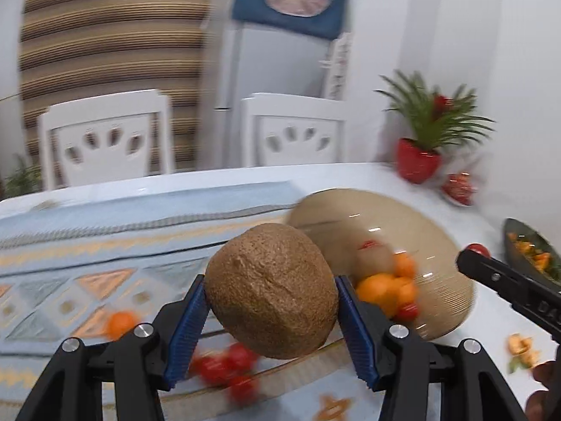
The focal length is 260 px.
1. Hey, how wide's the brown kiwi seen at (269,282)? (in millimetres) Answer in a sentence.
A gripper closing on the brown kiwi seen at (269,282) needs an opening of about 49 mm.
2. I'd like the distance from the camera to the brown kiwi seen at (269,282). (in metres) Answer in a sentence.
The camera sees the brown kiwi seen at (269,282) at a depth of 0.091 m.
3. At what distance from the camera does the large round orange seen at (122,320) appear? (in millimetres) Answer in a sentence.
The camera sees the large round orange seen at (122,320) at a depth of 209 mm.
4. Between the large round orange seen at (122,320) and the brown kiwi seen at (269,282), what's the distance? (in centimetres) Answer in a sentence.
The distance from the large round orange seen at (122,320) to the brown kiwi seen at (269,282) is 20.0 cm.
